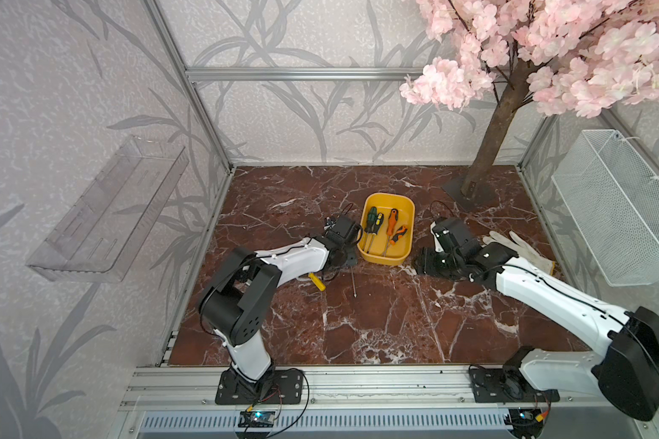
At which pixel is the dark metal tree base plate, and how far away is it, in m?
(488, 197), 1.126 m
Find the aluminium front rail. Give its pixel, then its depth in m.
(148, 386), 0.763 m
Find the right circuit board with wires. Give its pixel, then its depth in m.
(528, 423), 0.726 m
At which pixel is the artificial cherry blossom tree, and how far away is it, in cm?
(590, 26), 56.5 cm
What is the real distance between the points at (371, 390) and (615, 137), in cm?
87.6
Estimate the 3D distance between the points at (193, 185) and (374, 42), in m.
0.75
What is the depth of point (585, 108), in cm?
53.8
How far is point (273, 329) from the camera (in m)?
0.84
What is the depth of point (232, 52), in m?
0.93
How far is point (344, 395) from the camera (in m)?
0.74
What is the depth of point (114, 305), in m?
0.72
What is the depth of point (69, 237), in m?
0.61
